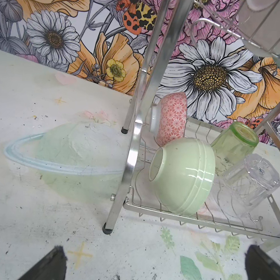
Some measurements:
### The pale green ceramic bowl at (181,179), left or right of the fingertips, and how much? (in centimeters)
right: 3.5 cm

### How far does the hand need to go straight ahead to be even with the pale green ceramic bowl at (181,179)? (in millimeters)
134 mm

